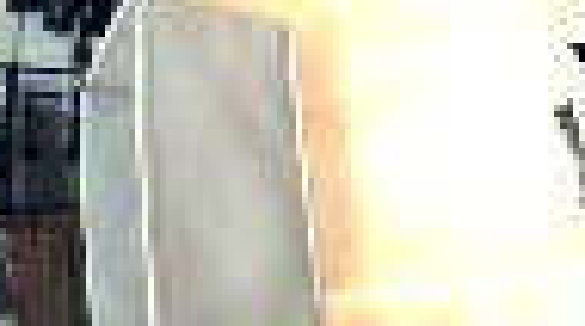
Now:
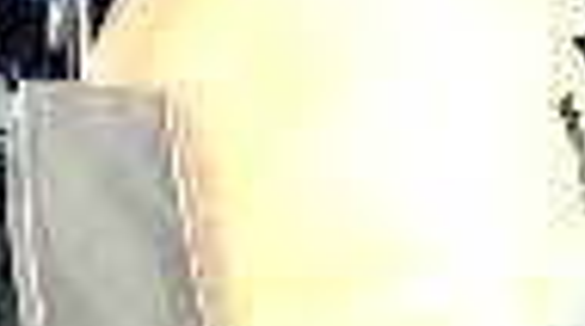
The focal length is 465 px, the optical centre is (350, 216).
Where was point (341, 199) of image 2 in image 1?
[539, 154]
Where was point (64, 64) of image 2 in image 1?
[108, 8]
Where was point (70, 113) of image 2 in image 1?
[190, 27]
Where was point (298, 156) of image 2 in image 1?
[482, 104]
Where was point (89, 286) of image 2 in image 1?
[201, 223]
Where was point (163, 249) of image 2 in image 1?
[279, 193]
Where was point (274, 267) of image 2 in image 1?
[429, 221]
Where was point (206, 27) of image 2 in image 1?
out of view
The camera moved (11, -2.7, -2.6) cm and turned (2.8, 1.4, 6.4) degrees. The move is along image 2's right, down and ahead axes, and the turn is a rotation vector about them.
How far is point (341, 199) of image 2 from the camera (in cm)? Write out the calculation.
Match in image 1: (539, 154)
Lens distortion: too large to triangulate
Depth ≈ 30.2 cm
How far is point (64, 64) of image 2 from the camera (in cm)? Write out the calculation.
Match in image 1: (108, 8)
Lens distortion: too large to triangulate
Depth ≈ 240.9 cm
